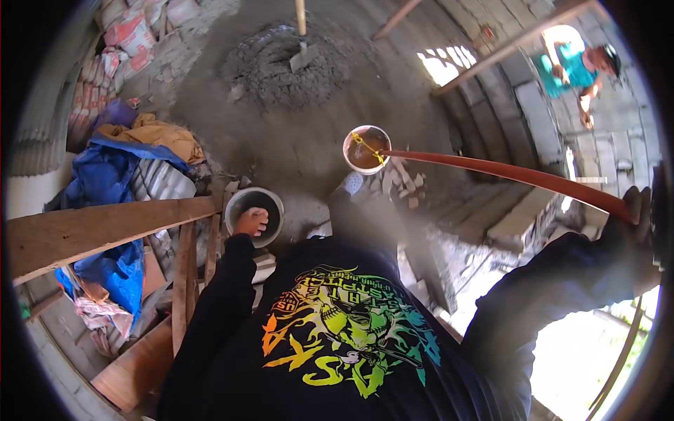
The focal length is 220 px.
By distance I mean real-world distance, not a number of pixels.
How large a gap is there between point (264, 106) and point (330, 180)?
689 mm

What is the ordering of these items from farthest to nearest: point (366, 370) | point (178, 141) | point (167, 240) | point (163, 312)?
point (163, 312) > point (178, 141) > point (167, 240) > point (366, 370)

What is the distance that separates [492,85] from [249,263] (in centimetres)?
149.1

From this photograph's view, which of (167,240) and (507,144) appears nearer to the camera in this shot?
(167,240)

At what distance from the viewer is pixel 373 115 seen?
136.9 centimetres

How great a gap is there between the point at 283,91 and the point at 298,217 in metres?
0.829

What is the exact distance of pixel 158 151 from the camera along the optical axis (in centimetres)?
82.3

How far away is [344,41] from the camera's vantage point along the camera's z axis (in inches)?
47.68

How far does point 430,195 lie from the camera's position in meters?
1.470

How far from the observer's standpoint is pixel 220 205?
118.1cm

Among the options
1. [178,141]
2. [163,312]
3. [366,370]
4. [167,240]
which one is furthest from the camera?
[163,312]

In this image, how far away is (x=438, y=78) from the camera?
140.0 centimetres

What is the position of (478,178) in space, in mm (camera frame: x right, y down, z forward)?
(1090, -285, 1402)

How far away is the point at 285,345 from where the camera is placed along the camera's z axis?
0.182 metres

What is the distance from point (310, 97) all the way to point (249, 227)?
1.056 meters

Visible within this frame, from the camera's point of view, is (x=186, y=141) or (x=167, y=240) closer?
(x=167, y=240)

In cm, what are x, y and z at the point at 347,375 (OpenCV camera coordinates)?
(0.9, 14.9, 16.2)

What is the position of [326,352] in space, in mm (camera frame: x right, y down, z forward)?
(-11, 136, 184)

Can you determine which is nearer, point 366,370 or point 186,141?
point 366,370

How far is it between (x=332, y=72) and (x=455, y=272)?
5.914ft

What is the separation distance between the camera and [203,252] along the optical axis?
119.4 cm

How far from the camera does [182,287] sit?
2.468ft

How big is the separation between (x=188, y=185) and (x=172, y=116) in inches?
31.89
